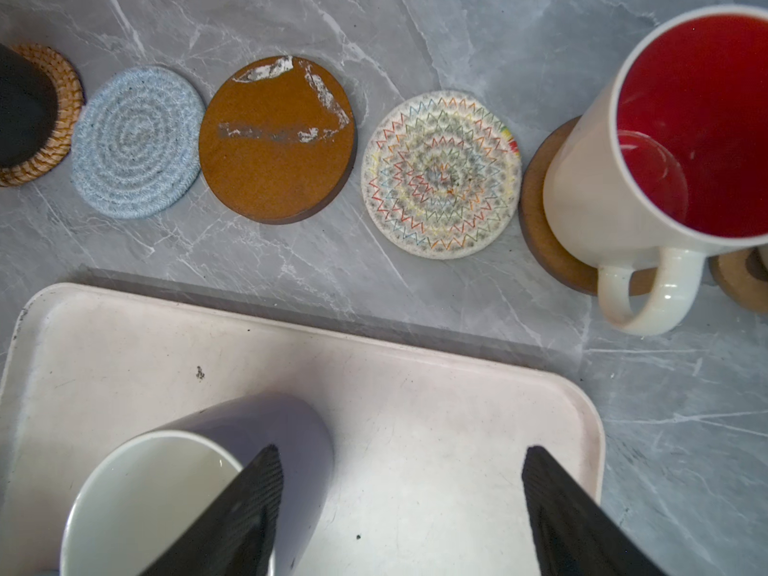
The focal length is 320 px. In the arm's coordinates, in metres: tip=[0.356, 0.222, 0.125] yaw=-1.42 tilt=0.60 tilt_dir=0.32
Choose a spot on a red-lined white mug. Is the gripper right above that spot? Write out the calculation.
Red-lined white mug: pixel (711, 152)
Spot straight below the gripper: (423, 387)
Offset right in the image: about 0.151 m
Offset up in the image: about 0.119 m
Image right, in the arm's axes = (cos(yaw), sin(yaw)) = (cos(-1.42), sin(-1.42)) = (0.150, -0.989)
Image up, in the arm's axes = (-sin(yaw), cos(yaw)) = (0.989, 0.150)
Move = offset right * image right + offset up * image up = 0.151 * (0.150, -0.989) + 0.119 * (0.989, 0.150) = (0.140, -0.131) m
Goal = tip + move = (0.356, 0.222) + (0.140, -0.131) = (0.496, 0.091) m
Length of the move = sqrt(0.140^2 + (-0.131)^2) = 0.192 m
Lined up (within 0.02 m)? 0.192 >= 0.02, so no
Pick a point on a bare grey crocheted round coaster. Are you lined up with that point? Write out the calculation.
Bare grey crocheted round coaster: pixel (135, 135)
Spot straight below the gripper: (423, 387)
Offset right in the image: about -0.207 m
Offset up in the image: about 0.164 m
Image right, in the arm's axes = (cos(yaw), sin(yaw)) = (cos(-1.42), sin(-1.42)) = (0.150, -0.989)
Image up, in the arm's axes = (-sin(yaw), cos(yaw)) = (0.989, 0.150)
Move = offset right * image right + offset up * image up = -0.207 * (0.150, -0.989) + 0.164 * (0.989, 0.150) = (0.131, 0.229) m
Goal = tip + move = (0.356, 0.222) + (0.131, 0.229) = (0.487, 0.451) m
Length of the move = sqrt(0.131^2 + 0.229^2) = 0.264 m
Lined up (within 0.02 m)? 0.264 >= 0.02, so no
